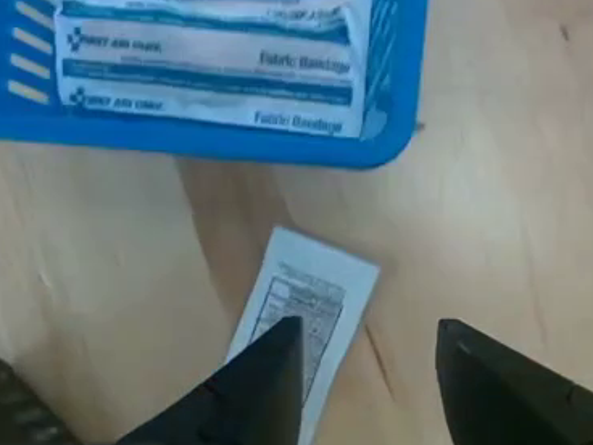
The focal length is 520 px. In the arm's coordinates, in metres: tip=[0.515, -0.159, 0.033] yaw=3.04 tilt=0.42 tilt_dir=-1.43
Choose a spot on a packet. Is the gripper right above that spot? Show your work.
Packet: at (319, 292)
Spot straight below the gripper: (374, 320)
Offset right in the image ≈ -0.016 m
Offset up in the image ≈ 0.007 m
Image right, in the arm's axes = (cos(yaw), sin(yaw)) = (cos(3.04), sin(3.04)) = (-0.995, 0.101)
Image up, in the arm's axes = (-sin(yaw), cos(yaw)) = (-0.101, -0.995)
Move = offset right × image right + offset up × image up = -0.016 × (-0.995, 0.101) + 0.007 × (-0.101, -0.995) = (0.015, -0.009) m
Target = tip + move = (0.515, -0.159) + (0.015, -0.009) = (0.530, -0.168) m
Distance to move = √(0.015² + (-0.009)²) = 0.017 m
Lined up (within 0.02 m)? 0.017 < 0.02, so yes
